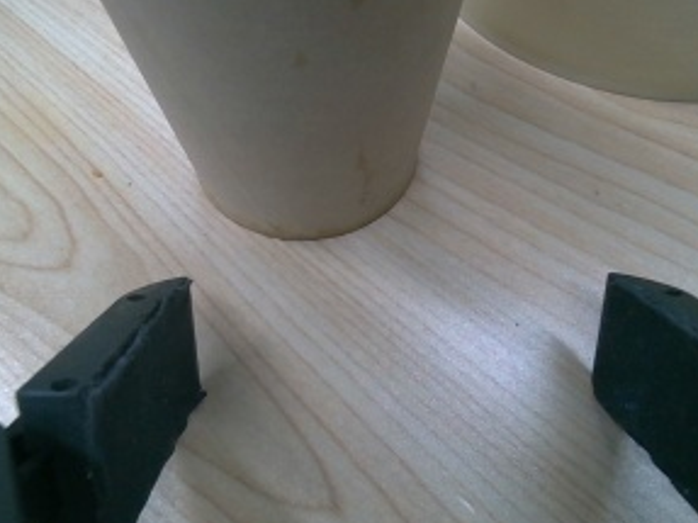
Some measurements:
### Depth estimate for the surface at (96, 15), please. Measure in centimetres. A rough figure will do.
16 cm.

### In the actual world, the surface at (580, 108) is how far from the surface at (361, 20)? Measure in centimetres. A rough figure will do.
9 cm.

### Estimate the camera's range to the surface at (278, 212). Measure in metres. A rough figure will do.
0.11 m.

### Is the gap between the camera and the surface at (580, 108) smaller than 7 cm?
No.

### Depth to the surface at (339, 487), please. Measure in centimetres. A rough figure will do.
9 cm.

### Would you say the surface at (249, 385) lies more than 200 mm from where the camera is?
No.

